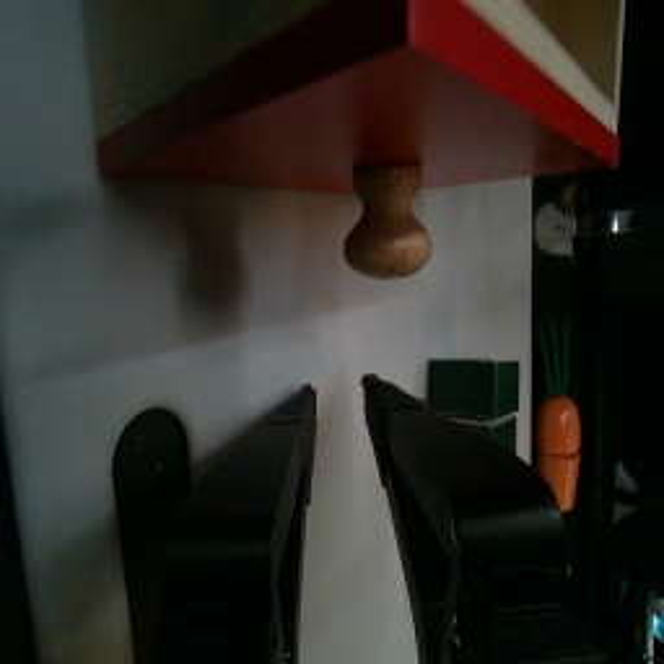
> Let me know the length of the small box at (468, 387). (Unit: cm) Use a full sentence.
At full length, the small box at (468, 387) measures close to 4.2 cm.
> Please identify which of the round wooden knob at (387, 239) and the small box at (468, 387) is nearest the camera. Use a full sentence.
From the camera's viewpoint, the closer of the round wooden knob at (387, 239) and the small box at (468, 387) is the round wooden knob.
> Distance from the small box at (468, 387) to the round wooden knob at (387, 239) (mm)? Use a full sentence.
The small box at (468, 387) lies at a distance from the round wooden knob at (387, 239) of about 111 mm.
